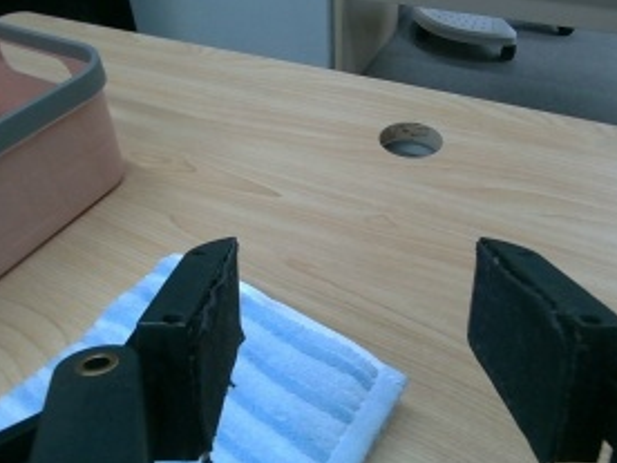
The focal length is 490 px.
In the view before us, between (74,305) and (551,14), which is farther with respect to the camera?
(551,14)

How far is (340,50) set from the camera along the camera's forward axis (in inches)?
58.70

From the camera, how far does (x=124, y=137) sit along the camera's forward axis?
0.402 meters

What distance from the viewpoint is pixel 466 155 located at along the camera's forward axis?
0.366 meters

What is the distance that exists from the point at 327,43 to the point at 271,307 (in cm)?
137.5

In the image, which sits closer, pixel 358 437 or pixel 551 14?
pixel 358 437

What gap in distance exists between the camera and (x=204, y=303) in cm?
7.7

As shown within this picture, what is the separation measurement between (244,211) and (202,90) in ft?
0.592

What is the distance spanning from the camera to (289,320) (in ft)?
0.782

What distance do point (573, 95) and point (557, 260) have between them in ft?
4.946

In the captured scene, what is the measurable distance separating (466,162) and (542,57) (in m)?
1.661

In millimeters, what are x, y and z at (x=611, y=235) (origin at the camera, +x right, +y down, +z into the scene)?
(189, 3, 300)

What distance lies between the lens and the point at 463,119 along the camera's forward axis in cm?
40.2

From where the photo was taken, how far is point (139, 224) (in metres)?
0.323

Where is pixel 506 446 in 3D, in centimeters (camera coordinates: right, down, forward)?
(8.7, 9.4, 20.9)

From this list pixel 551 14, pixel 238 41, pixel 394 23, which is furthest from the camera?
pixel 394 23

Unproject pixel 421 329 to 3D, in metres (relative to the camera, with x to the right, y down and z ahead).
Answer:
(0.060, 0.052, 0.255)

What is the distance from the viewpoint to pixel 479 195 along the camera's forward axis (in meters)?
0.331

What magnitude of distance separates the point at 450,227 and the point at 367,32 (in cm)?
149.6

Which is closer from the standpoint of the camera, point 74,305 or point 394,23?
point 74,305

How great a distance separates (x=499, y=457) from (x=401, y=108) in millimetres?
295

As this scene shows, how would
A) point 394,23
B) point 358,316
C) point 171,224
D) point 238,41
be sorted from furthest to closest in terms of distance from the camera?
1. point 394,23
2. point 238,41
3. point 171,224
4. point 358,316

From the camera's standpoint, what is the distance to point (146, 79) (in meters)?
0.476
